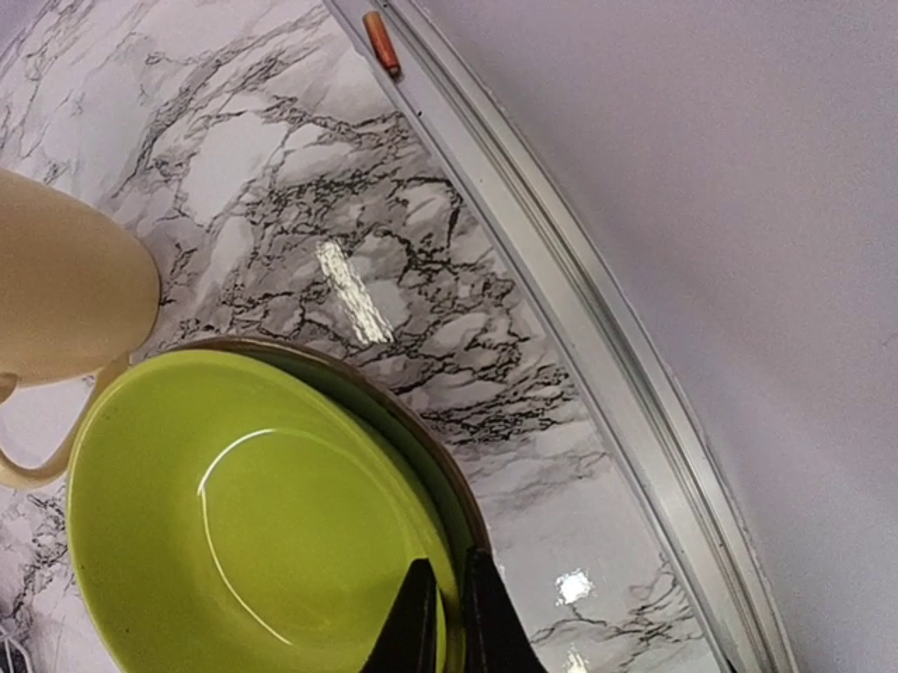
distance camera the mug located at [79, 281]
(Unit: centimetres) Just the number.
13.7

How far apart are the jaw tips and the lime-green bowl located at [247, 525] in centimetres? Just the number.
7.0

Sideways, where's the mug located at [79, 281] compared to the fingertips in centimetres? Just the number. Positive means right.
-12.6

